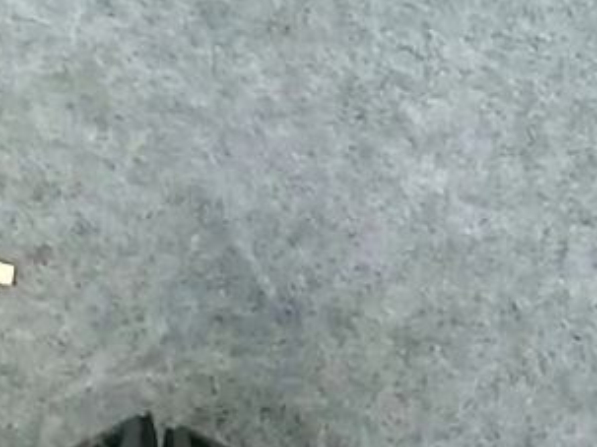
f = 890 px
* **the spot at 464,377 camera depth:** 22.3 cm.
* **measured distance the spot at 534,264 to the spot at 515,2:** 9.2 cm.
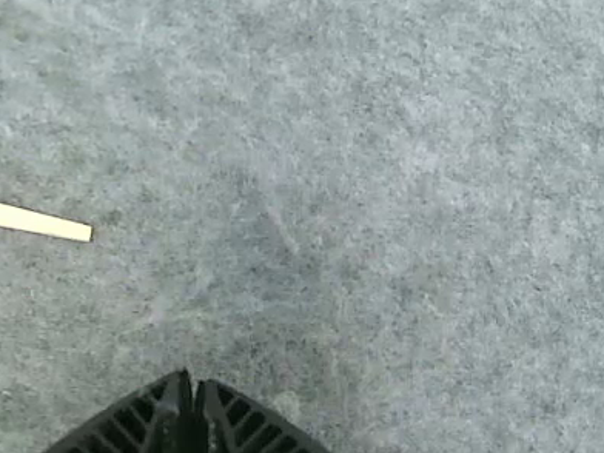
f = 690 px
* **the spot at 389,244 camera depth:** 22.5 cm.
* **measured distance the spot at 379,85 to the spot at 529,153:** 6.5 cm.
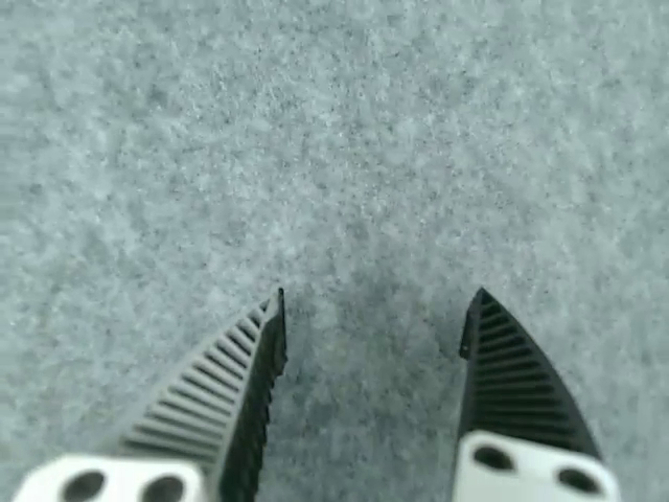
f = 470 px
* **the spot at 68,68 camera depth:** 12.3 cm.
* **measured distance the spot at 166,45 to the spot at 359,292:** 9.1 cm.
